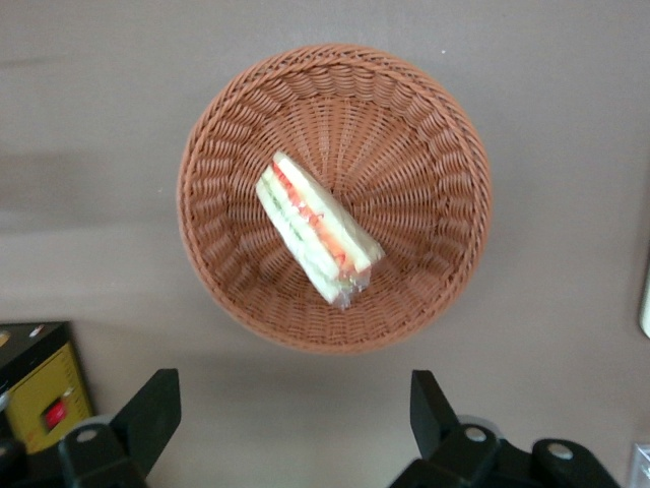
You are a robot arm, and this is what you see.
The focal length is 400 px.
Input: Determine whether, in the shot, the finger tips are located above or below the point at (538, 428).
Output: Above
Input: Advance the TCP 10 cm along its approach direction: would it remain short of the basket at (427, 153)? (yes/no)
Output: Yes
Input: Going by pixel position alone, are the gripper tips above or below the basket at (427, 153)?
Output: Below
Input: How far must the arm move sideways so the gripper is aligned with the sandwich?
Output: 0.5 cm to the right
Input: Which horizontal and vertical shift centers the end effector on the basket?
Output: 11.1 cm to the right and 10.8 cm up
